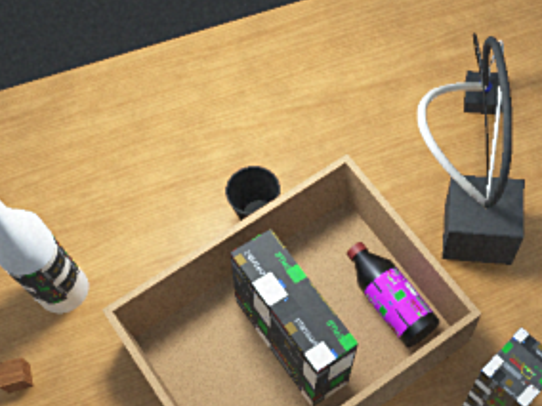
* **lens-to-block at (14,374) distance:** 115 cm
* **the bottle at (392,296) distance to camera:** 112 cm
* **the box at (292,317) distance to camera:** 101 cm
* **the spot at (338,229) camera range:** 124 cm
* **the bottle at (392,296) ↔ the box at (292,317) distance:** 18 cm
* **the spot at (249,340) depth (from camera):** 117 cm
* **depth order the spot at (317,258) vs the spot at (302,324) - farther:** the spot at (317,258)
